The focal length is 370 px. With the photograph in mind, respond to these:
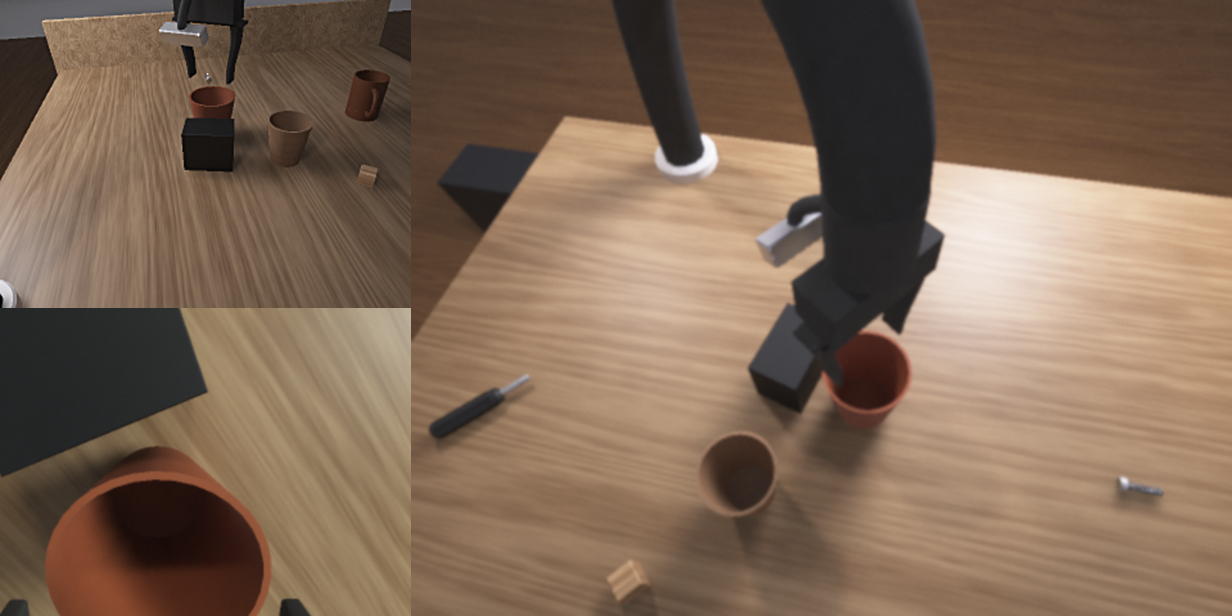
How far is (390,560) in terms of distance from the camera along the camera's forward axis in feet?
0.852

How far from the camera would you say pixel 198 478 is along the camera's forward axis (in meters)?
0.129

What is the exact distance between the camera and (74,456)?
0.212 metres

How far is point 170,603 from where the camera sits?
0.586 feet
